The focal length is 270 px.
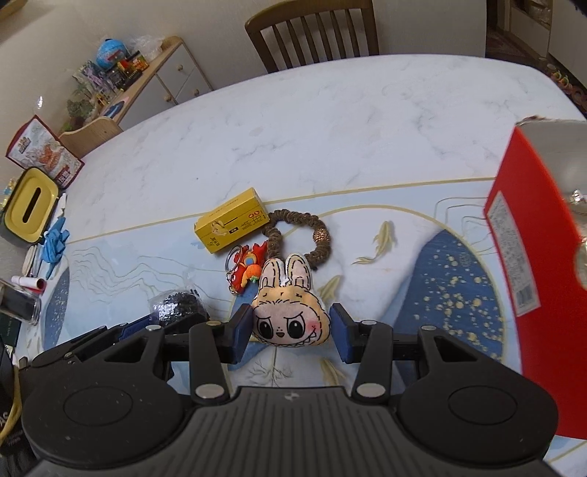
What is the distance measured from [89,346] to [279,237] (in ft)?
0.64

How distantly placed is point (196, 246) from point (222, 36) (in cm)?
101.0

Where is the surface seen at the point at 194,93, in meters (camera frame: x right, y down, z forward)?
(-0.382, -0.602, 0.925)

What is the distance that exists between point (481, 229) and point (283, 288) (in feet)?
0.64

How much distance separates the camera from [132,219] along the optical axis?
36.7cm

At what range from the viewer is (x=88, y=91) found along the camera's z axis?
662 mm

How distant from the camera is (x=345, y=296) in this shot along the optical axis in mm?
224

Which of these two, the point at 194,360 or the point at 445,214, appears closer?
the point at 194,360

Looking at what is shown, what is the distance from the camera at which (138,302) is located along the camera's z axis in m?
0.29

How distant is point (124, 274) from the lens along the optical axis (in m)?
0.32

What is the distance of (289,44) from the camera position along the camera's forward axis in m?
0.82

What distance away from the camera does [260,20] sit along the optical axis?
27.19 inches

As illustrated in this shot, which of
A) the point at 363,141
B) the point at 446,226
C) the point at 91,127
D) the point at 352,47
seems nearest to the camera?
the point at 446,226

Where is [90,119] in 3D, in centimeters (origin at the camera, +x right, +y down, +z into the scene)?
(-65.2, -40.9, 64.6)

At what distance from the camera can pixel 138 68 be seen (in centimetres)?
71.9

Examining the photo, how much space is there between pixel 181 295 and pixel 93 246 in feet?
0.99

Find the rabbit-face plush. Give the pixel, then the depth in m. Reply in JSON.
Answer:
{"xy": [290, 308], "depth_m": 0.133}

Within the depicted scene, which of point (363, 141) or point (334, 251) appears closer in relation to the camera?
point (334, 251)
